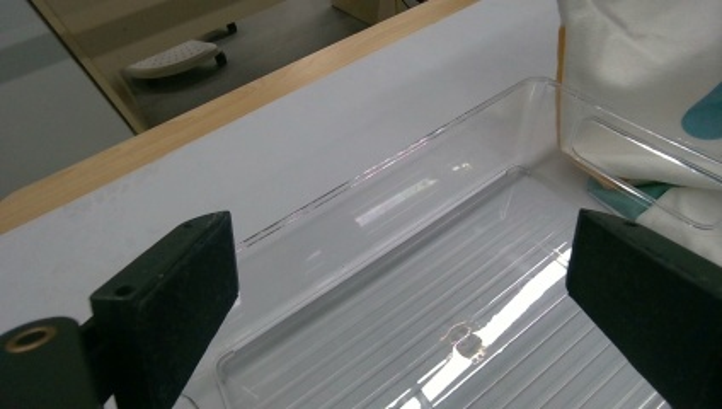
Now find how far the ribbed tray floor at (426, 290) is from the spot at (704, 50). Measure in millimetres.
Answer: 218 mm.
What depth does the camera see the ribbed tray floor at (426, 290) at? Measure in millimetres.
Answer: 227 mm.
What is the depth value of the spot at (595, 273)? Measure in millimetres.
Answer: 85 mm.
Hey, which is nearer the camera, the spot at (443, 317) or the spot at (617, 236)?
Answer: The spot at (617, 236).
